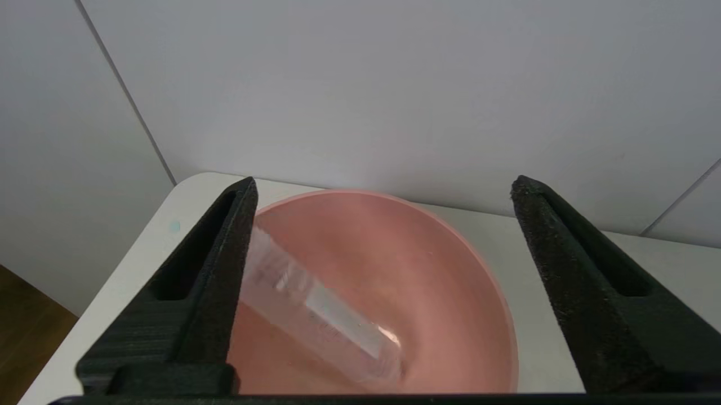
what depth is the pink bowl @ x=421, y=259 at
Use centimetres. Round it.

It's 21 cm away.

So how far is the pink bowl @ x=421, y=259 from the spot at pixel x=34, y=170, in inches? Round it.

It comes to 15 in.

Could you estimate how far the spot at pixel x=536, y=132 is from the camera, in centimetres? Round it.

It's about 23 cm away.

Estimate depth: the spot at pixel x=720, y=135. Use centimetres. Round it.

21 cm.

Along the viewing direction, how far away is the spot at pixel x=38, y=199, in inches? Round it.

The camera is 16 in from the spot at pixel x=38, y=199.

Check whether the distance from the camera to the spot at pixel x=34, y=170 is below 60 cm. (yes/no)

Yes.

